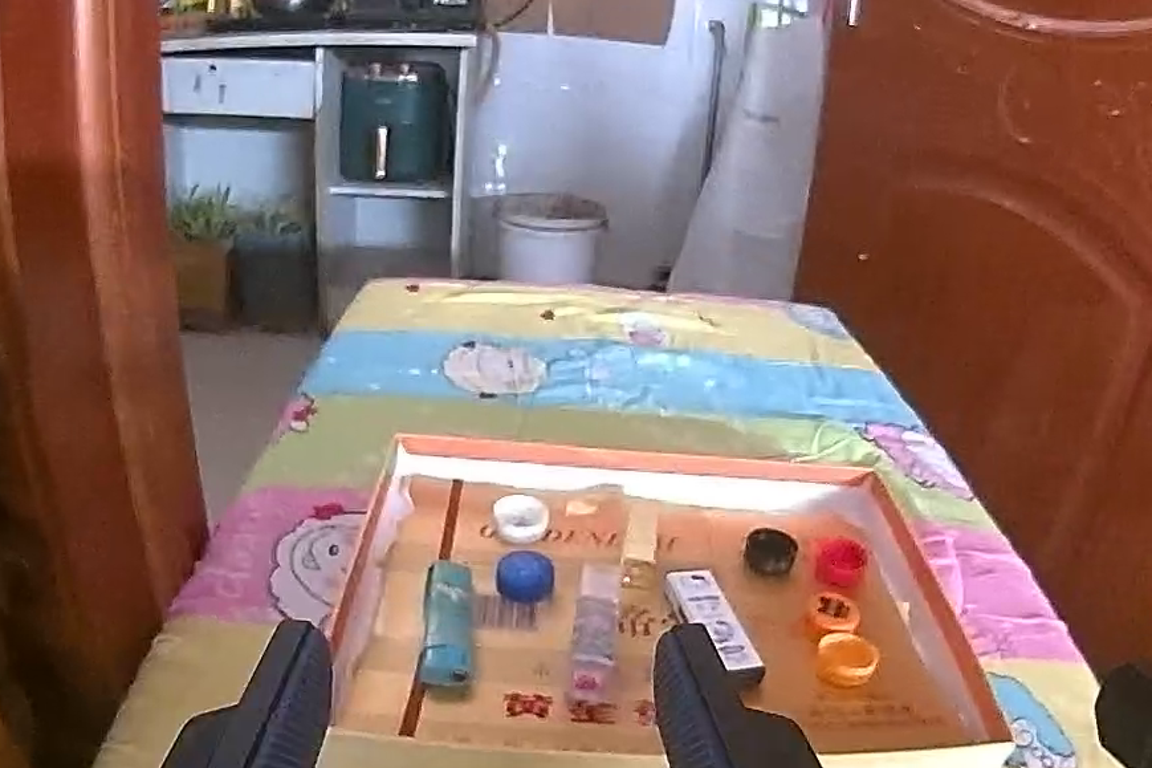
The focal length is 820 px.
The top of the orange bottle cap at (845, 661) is 1.6 cm above the table.
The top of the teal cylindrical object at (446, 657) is 1.9 cm above the table.
